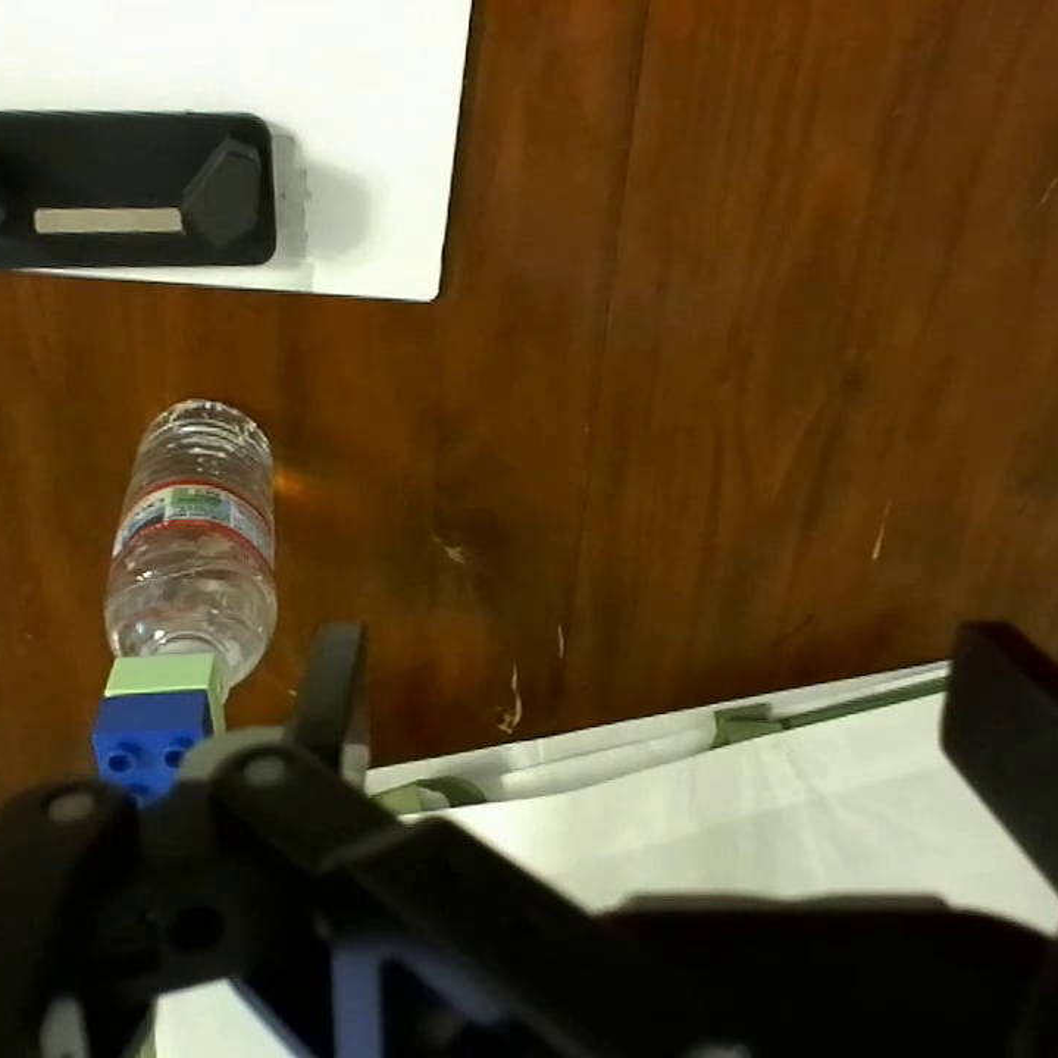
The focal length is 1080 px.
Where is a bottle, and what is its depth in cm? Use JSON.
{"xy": [193, 553], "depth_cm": 38.0}
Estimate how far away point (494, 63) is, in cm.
46.0
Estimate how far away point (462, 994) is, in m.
0.081
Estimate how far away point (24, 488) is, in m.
0.519
